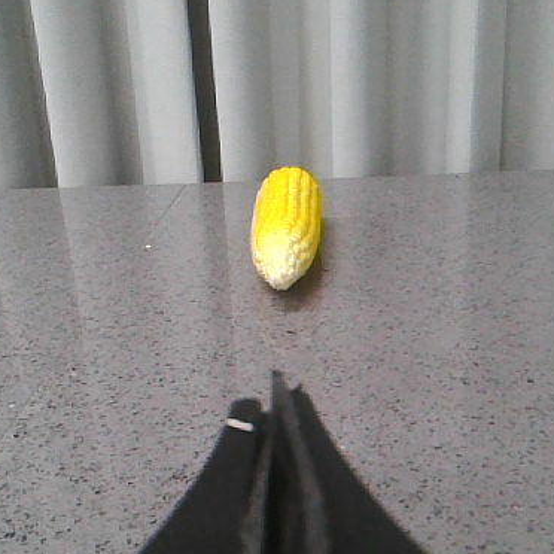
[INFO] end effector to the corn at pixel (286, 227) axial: 34 cm.
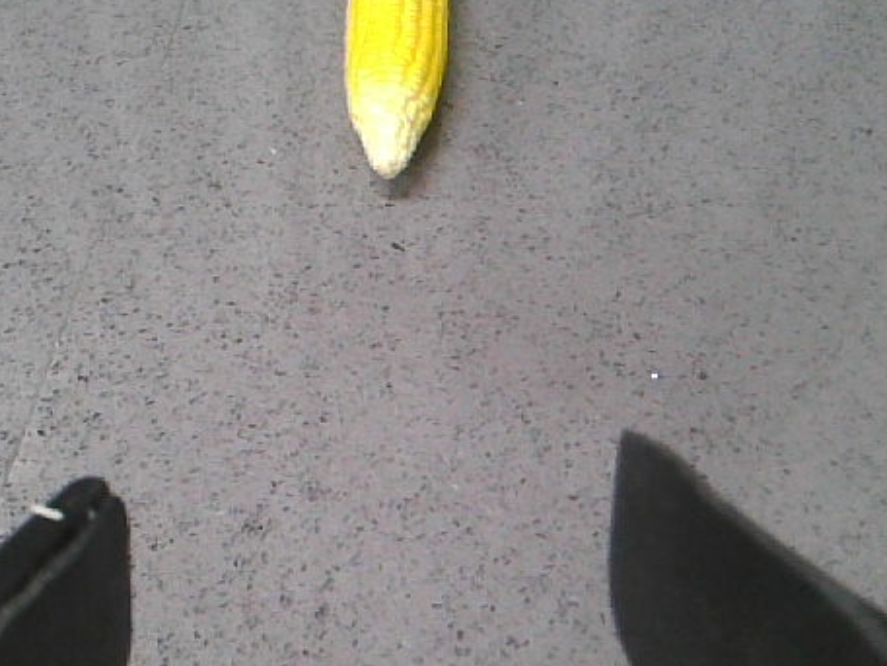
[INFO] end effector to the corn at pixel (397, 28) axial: 34 cm.
